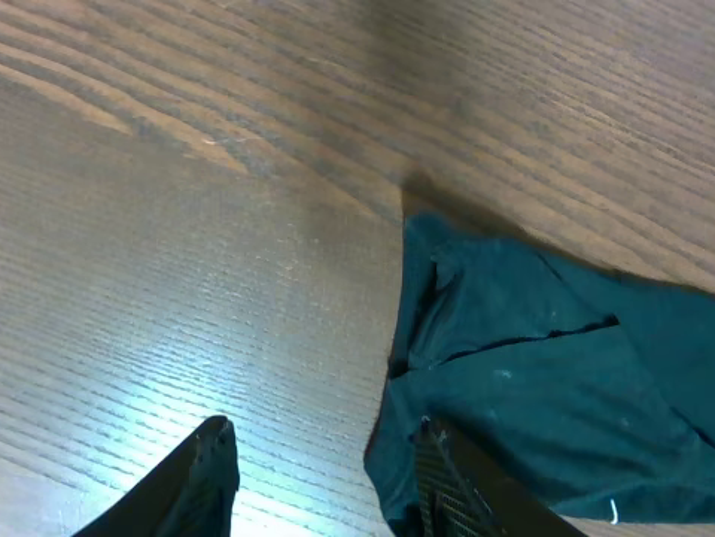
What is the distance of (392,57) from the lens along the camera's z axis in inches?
10.20

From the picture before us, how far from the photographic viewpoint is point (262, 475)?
0.251 m

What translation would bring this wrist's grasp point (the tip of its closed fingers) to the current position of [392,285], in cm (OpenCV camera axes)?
(2.5, -2.5, 16.6)

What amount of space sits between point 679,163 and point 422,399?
20.1cm

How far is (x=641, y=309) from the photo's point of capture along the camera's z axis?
0.285m

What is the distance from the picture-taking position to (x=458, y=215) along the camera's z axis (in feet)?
0.875

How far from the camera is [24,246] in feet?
0.753

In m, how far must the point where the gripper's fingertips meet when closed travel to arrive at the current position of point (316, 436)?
0.170

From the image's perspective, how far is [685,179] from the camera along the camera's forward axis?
289 mm

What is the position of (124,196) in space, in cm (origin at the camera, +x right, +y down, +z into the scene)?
(-11.8, -3.7, 23.7)

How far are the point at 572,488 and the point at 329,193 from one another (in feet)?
0.687

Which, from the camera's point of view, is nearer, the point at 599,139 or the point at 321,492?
the point at 321,492

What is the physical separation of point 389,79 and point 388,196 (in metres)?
0.062

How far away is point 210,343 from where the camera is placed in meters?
0.246

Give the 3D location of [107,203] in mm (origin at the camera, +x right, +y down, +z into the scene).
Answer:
(-126, -33, 236)

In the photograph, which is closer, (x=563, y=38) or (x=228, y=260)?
(x=228, y=260)

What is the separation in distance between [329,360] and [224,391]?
5.7 centimetres

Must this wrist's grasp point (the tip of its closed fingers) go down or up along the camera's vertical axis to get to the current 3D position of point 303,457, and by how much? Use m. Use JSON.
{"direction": "down", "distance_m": 0.066}

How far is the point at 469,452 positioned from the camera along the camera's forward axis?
0.076 m

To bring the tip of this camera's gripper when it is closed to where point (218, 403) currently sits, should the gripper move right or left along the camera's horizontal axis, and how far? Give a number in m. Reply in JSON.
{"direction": "left", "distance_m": 0.065}

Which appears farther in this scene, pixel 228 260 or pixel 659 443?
pixel 659 443

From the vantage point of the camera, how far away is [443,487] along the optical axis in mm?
76

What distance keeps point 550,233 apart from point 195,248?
19.3cm

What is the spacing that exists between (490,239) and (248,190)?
0.133m

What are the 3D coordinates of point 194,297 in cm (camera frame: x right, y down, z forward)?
(-8.4, 1.5, 24.4)
